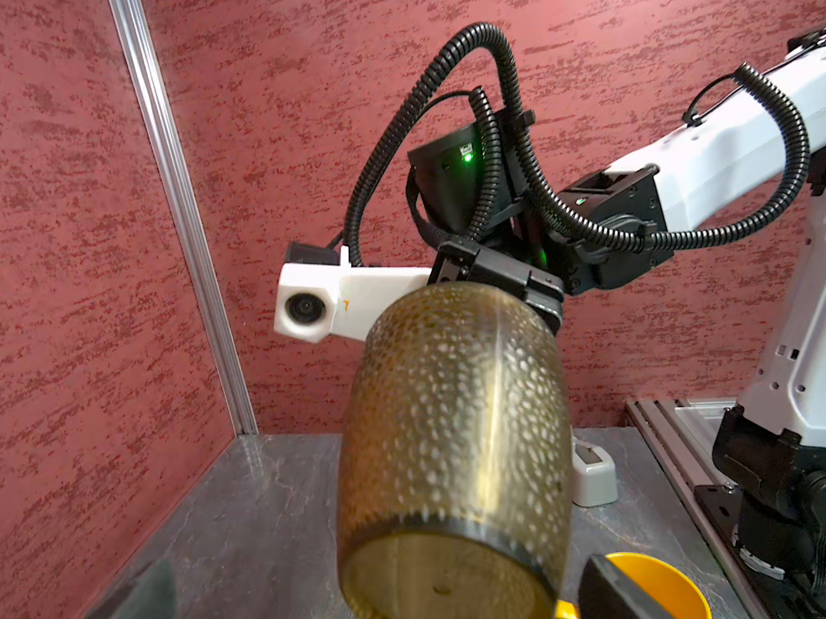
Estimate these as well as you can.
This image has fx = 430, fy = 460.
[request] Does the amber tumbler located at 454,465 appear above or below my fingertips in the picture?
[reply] In the picture, the amber tumbler located at 454,465 is above the fingertips.
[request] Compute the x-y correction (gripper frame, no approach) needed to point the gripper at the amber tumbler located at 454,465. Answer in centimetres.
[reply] Move 1.7 centimetres to the right and 2.3 centimetres up.
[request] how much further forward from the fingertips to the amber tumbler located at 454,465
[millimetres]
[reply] About 8 millimetres, forward only.
